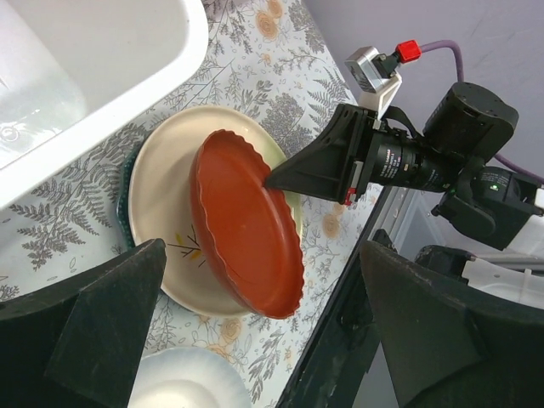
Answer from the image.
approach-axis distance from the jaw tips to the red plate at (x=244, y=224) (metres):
0.116
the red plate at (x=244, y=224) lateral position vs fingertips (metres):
left 0.020
